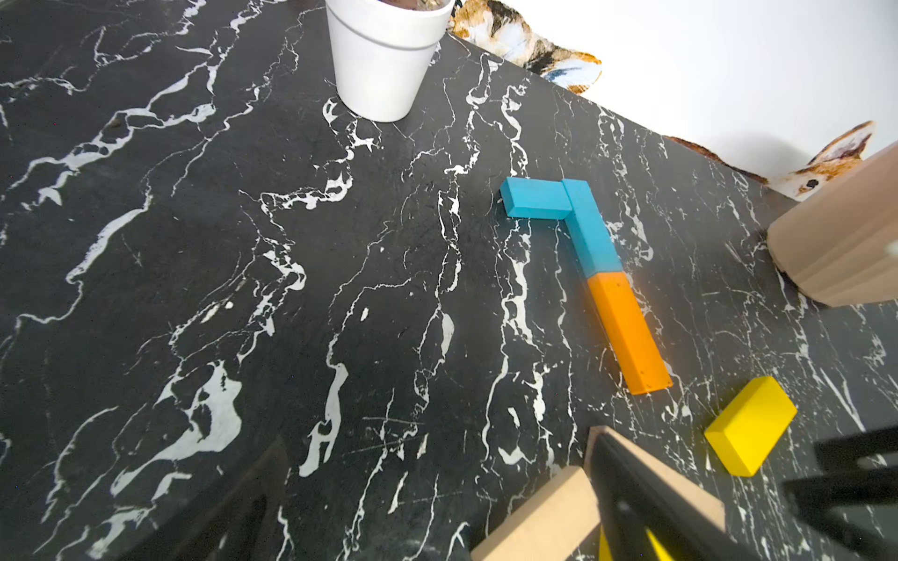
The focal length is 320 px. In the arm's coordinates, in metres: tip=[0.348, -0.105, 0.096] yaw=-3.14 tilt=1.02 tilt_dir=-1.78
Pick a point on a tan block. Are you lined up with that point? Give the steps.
Tan block: pixel (539, 525)
Spot straight below the gripper: (387, 455)
Error right in the image ≈ 0.077 m
Error up in the image ≈ -0.029 m
Image right, in the arm's axes = (cos(yaw), sin(yaw)) = (cos(-3.14), sin(-3.14)) = (-1.000, -0.002)
Image up, in the arm's axes = (-sin(yaw), cos(yaw)) = (0.002, -1.000)
Move = error right * image right + error up * image up = 0.077 * (-1.000, -0.002) + (-0.029) * (0.002, -1.000) = (-0.077, 0.029) m
New position = tip + move = (0.348, -0.105) + (-0.077, 0.029) = (0.271, -0.076) m
Distance to move = sqrt((-0.077)^2 + 0.029^2) = 0.082 m
Lined up (within 0.02 m)? 0.082 >= 0.02, so no
